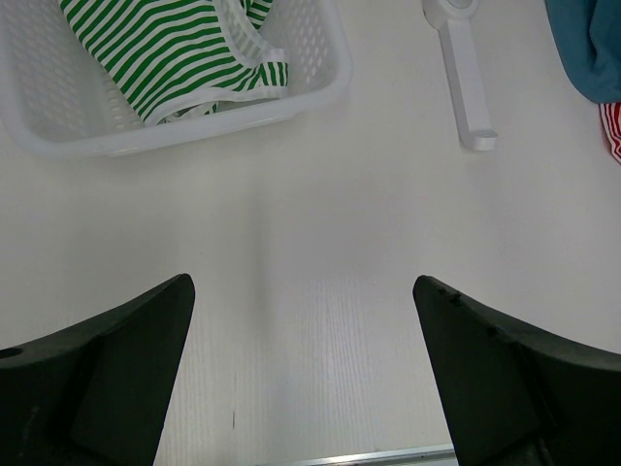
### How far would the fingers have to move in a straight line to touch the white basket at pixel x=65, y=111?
29.8 cm, roughly.

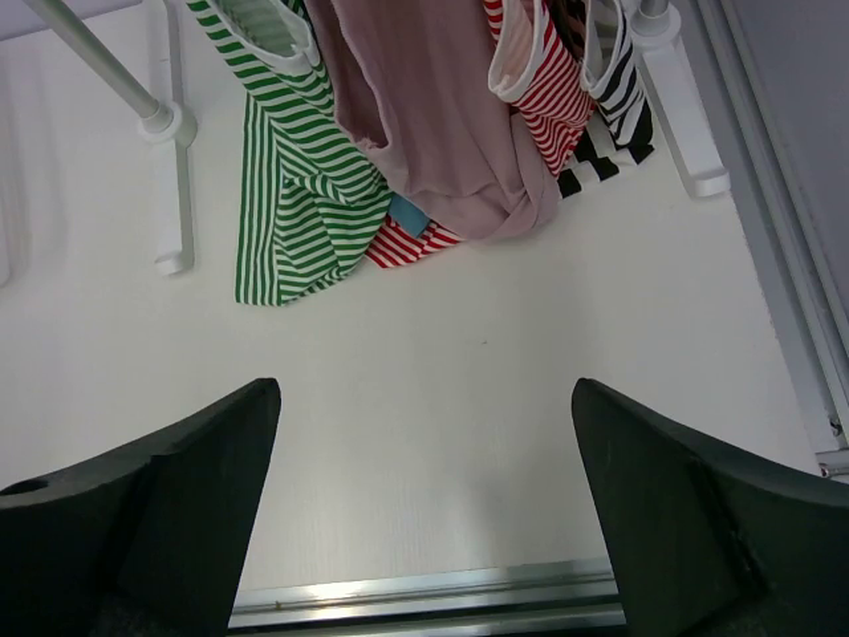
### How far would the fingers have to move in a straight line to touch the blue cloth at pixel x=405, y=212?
33.5 cm, roughly.

